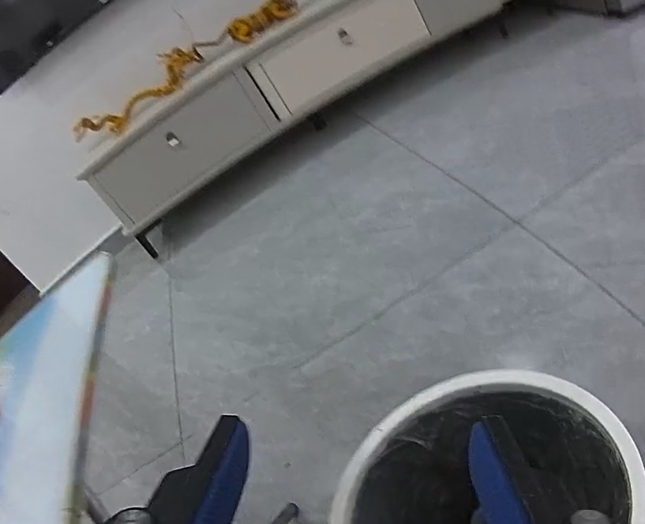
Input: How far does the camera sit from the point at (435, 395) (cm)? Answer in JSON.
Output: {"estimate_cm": 40}
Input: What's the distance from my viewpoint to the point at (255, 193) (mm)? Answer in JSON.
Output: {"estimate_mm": 1585}
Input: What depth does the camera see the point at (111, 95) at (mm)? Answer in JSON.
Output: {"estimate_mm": 1602}
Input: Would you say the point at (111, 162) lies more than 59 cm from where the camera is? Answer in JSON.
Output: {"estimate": true}
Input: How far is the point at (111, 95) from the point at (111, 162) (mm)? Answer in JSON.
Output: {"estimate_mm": 352}
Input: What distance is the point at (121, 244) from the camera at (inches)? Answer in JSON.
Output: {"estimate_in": 75}
